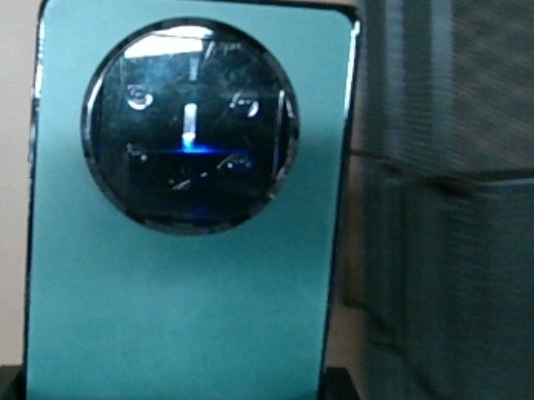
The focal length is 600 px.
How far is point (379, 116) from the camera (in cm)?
29.5
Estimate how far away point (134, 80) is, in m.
0.13
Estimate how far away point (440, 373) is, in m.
0.24
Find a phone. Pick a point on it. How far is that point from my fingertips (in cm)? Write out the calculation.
Where the fingertips would meet: pixel (177, 391), depth ≈ 16.4 cm
Phone: pixel (190, 114), depth ≈ 13.0 cm
Ahead = object depth − fingertip depth = 13.0 − 16.4 = -3.4 cm
Right of the fingertips ≈ 0.5 cm
Down from the fingertips ≈ -7.3 cm
Straight-line distance = √(ahead² + right² + down²) = √((-3.4)² + 0.5² + (-7.3)²) = 8.1 cm
